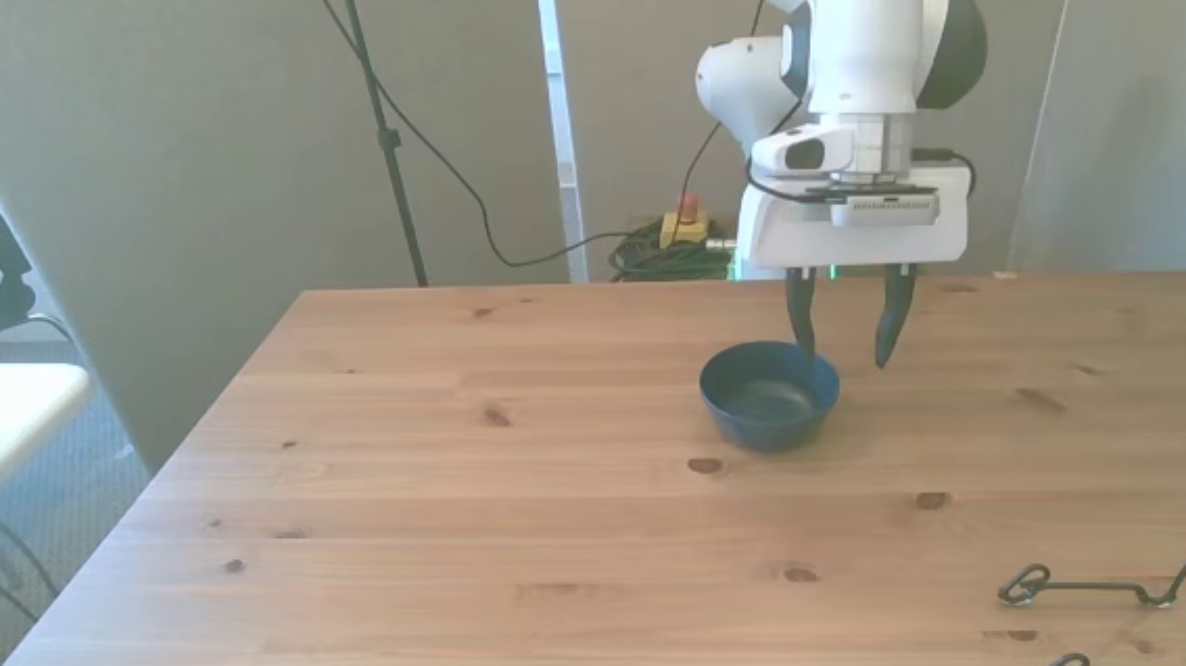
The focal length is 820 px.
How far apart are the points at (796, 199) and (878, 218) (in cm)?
7.3
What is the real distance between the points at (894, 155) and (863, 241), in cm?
7.7
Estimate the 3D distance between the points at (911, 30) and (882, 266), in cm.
19.8
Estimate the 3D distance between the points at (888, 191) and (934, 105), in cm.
12.8
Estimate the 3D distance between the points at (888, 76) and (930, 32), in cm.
10.6
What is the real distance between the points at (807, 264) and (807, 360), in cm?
8.6
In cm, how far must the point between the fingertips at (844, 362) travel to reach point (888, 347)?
4.0
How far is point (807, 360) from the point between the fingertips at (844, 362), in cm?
4.1
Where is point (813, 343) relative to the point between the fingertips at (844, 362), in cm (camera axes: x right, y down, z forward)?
-3.2, -1.7, -2.2
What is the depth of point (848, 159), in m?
0.65
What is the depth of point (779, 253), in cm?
68.4
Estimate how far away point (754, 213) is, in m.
0.67
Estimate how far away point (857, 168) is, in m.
0.65
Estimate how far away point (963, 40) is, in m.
0.70
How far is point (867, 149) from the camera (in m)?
0.64
